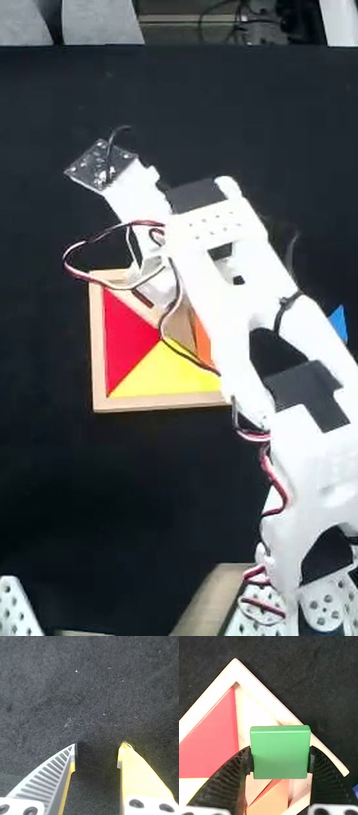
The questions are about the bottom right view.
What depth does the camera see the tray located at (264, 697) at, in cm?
Measured from the camera, the tray located at (264, 697) is 12.5 centimetres away.

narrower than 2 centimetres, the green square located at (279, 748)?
no

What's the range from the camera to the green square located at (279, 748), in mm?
Measured from the camera, the green square located at (279, 748) is 117 millimetres away.

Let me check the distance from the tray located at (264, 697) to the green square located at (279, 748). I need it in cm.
The actual distance between the tray located at (264, 697) and the green square located at (279, 748) is close to 3.7 centimetres.

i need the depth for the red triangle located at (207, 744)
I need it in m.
From the lens, the red triangle located at (207, 744) is about 0.133 metres away.

